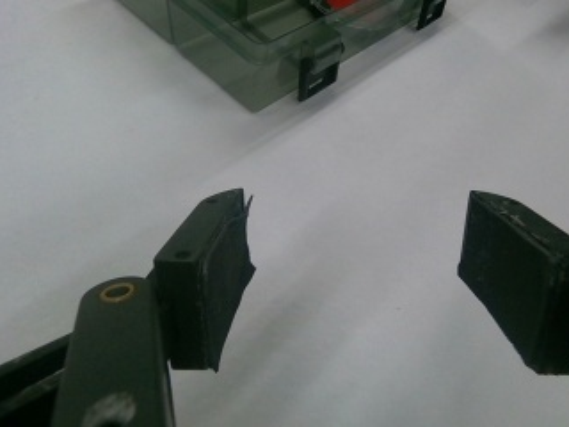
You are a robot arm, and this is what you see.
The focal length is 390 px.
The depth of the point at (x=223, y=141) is 18.6 centimetres.
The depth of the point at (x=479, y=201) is 9.0 centimetres.
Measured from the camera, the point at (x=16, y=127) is 17.7 centimetres away.
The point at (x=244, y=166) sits 18.0 centimetres from the camera.
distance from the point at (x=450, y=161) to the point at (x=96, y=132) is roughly 17.4 centimetres
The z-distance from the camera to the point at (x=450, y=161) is 19.8 centimetres.
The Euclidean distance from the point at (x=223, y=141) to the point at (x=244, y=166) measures 1.8 centimetres.
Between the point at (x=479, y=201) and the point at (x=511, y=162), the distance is 14.1 centimetres.
